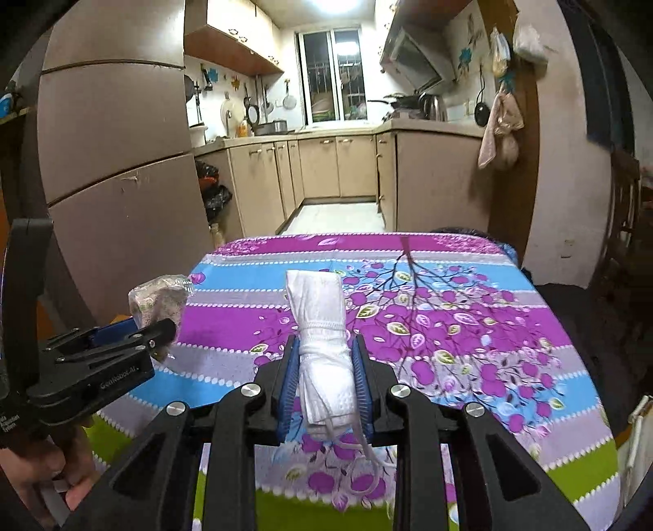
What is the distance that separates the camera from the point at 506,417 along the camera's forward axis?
0.491 feet

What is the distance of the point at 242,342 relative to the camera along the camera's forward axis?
267 mm

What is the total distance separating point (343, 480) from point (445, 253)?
1.235 ft

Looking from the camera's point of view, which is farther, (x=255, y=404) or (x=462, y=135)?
(x=462, y=135)

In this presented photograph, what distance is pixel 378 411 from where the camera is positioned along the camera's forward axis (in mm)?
69

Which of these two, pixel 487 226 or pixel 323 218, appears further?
pixel 323 218

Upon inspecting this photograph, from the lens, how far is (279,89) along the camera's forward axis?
2.343 metres

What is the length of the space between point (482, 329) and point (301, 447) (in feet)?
0.738

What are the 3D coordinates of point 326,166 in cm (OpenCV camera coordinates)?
(0.8, -121.2, 250.9)

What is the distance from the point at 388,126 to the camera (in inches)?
39.77

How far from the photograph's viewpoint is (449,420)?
0.063 metres

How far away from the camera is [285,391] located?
0.082 m

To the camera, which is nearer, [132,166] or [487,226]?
[132,166]

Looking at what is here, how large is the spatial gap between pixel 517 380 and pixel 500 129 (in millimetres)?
1000

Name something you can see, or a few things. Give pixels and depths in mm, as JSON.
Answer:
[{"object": "rolled white face mask", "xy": [322, 326], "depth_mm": 118}]

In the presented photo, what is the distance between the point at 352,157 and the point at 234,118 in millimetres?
1276

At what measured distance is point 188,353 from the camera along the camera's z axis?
0.253 meters

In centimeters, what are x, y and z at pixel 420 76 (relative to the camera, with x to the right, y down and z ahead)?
(78.4, -167.7, 146.3)
